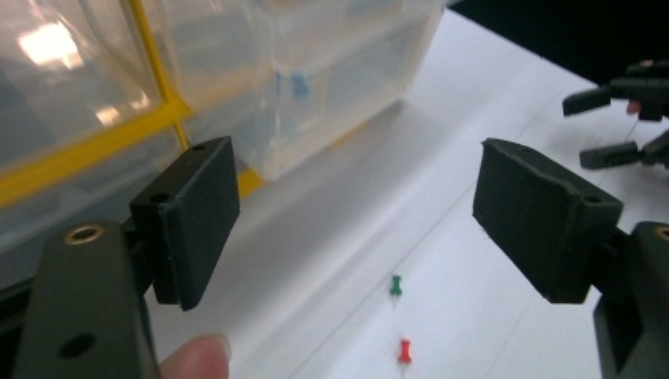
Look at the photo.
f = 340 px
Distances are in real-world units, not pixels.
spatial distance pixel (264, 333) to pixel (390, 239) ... 12.2 cm
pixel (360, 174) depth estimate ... 32.2 cm
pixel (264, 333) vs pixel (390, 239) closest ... Pixel (264, 333)
